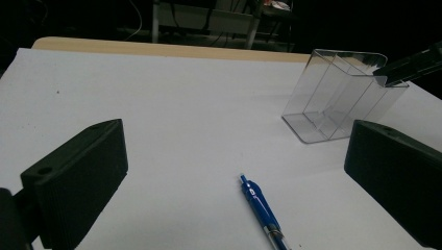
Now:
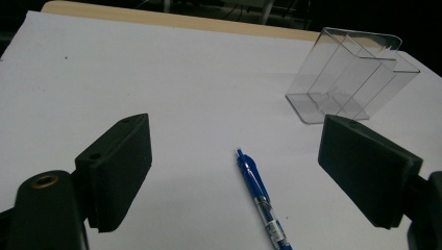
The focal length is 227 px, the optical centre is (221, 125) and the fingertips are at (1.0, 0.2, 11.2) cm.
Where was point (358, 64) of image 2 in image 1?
[350, 81]
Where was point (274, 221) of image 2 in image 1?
out of view
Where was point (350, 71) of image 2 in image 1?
[344, 89]
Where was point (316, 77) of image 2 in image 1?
[310, 97]
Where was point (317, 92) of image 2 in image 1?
[313, 111]
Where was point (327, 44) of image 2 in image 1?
[319, 64]
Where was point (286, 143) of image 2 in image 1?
[288, 165]
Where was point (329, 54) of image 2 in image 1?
[321, 74]
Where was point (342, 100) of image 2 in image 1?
[338, 118]
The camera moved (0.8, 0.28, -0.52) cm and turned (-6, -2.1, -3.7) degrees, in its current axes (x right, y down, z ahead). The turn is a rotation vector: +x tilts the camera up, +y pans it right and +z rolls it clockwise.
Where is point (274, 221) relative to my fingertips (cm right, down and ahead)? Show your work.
In image 1: out of view, so can't triangulate
Depth by eye ~ 18.6 cm
Right of the camera = (x - centre x) * depth / focal length = (274 - 221) * 18.6 / 227 = 4.3 cm
Down from the camera = (y - centre y) * depth / focal length = (221 - 125) * 18.6 / 227 = 7.9 cm
Offset = (right, down, depth) - fingertips = (4.3, 7.9, 18.6) - (1.0, 0.2, 11.2) = (3.3, 7.7, 7.4) cm
Would the fingertips close on that exact spot? no
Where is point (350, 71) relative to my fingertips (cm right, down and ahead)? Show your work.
In image 1: (344, 89)
Lens distortion: small
Corrected for the turn = (344, 89) rotated by (6, 2.1, 3.7) degrees = (361, 72)
Shift in x = 361 - 350 = 11 px
Pixels from centre = 361 - 221 = 140 px
Depth = (focal length * move right - pixels from centre * move ahead) / shift = (227 * 0.8 - 140 * (-0.52)) / 11 = (181.6 - (-72.8)) / 11 = 254.4 / 11 = 23.1 cm
Right of the camera ~ 13.3 cm
Down from the camera ~ -5.6 cm
Offset = (right, down, depth) - fingertips = (13.3, -5.6, 23.1) - (1.0, 0.2, 11.2) = (12.3, -5.8, 11.9) cm
Would the fingertips close on that exact spot? no
